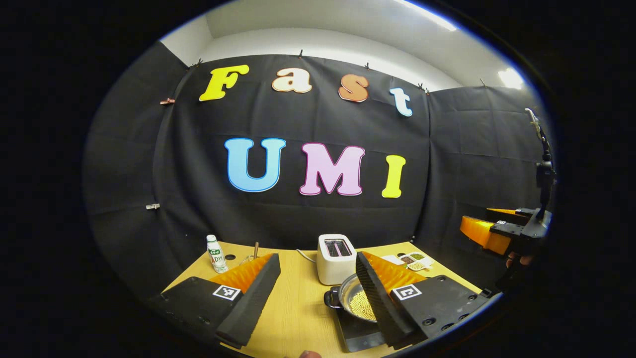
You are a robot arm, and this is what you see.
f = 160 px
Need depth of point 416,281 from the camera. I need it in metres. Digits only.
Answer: 0.071
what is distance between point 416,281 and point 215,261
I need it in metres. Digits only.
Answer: 0.655
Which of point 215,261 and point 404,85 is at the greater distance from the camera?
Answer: point 404,85
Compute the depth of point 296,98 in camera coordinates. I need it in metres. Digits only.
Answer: 0.781
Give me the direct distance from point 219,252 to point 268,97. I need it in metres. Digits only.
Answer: 0.905
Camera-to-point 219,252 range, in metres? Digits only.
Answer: 0.478
